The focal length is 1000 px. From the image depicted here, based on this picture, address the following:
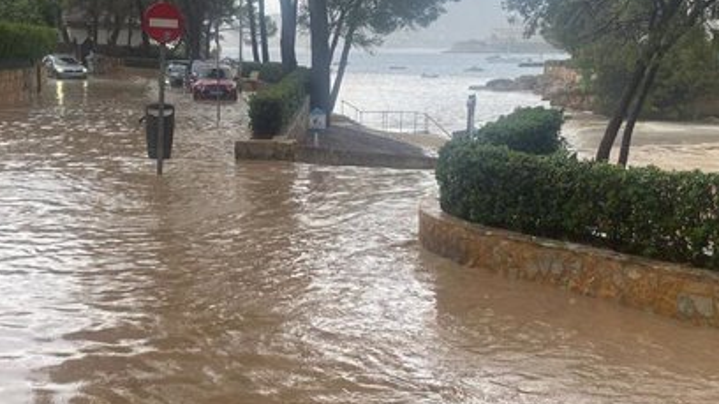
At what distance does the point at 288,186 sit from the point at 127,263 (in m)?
5.60

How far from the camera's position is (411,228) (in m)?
10.9

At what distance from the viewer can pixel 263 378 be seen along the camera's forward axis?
5828 mm

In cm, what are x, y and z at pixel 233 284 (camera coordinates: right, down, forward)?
(-103, 68, 811)

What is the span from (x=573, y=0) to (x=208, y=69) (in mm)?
17132

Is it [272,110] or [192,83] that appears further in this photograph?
[192,83]

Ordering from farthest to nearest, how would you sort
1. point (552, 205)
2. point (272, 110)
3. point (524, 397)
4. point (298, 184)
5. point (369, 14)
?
1. point (369, 14)
2. point (272, 110)
3. point (298, 184)
4. point (552, 205)
5. point (524, 397)

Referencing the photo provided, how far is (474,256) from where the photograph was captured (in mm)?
8997

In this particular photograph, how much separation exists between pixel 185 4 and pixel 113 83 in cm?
1207

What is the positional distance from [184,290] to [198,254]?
4.59 feet

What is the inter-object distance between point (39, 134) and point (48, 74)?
3181 centimetres

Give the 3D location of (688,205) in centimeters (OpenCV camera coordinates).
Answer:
(245, 3, 763)

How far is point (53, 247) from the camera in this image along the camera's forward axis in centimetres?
920

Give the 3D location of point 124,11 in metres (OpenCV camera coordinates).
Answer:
(-15.99, -12.95, 67.15)

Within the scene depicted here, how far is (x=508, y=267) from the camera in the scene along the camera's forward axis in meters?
8.64

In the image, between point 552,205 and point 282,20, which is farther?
point 282,20

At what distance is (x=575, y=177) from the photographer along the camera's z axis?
8460mm

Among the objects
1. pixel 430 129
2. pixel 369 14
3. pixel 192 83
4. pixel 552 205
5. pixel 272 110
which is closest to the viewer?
pixel 552 205

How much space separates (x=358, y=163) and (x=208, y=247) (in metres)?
9.74

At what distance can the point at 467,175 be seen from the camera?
928 centimetres

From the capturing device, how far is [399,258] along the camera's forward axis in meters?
9.36

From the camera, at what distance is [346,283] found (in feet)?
27.3

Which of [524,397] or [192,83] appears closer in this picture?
[524,397]
